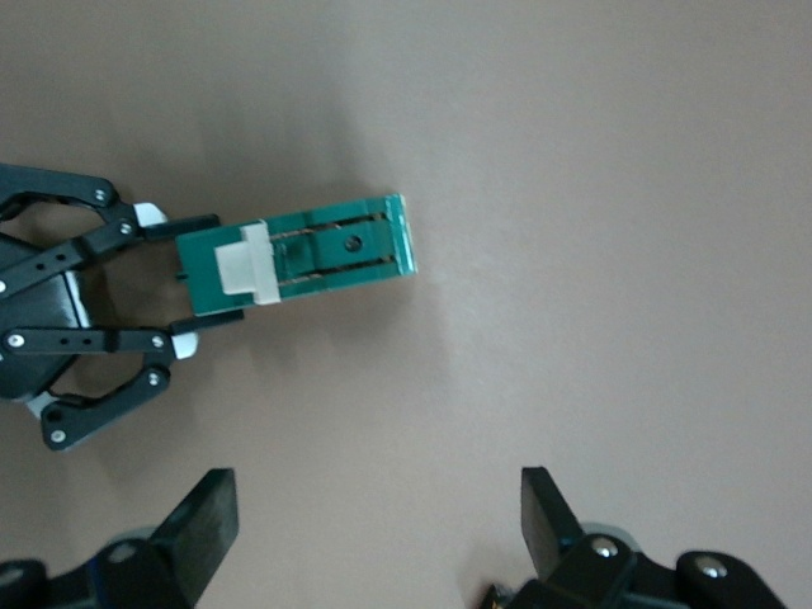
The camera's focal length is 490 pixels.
How far must the end effector move forward until its tips are level with the small green block-shaped load switch at pixel (267, 260) in mm? A rough figure will do. Reply in plain English.
It's 77 millimeters.
